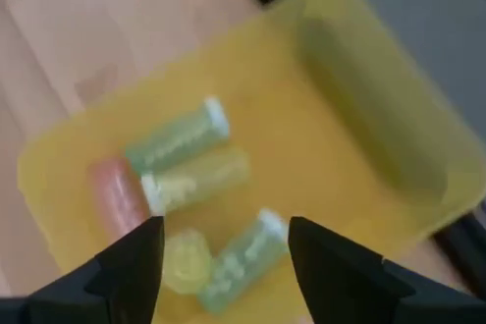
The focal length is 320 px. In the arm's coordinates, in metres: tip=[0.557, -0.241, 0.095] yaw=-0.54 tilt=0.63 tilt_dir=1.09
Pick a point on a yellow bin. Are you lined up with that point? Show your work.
Yellow bin: pixel (344, 117)
Where the gripper would land if lowered vertically: (220, 246)
Gap right in the picture ~ 0.083 m
Gap up in the picture ~ 0.083 m
Picture right, in the arm's axes = (cos(yaw), sin(yaw)) = (cos(-0.54), sin(-0.54)) = (0.858, -0.514)
Picture up, in the arm's axes = (-sin(yaw), cos(yaw)) = (0.514, 0.858)
Move = gap right * picture right + gap up * picture up = 0.083 * (0.858, -0.514) + 0.083 * (0.514, 0.858) = (0.114, 0.029) m
Goal = tip + move = (0.557, -0.241) + (0.114, 0.029) = (0.671, -0.212) m
Distance to move = sqrt(0.114**2 + 0.029**2) = 0.118 m
Lined up (within 0.02 m)? 0.118 >= 0.02, so no
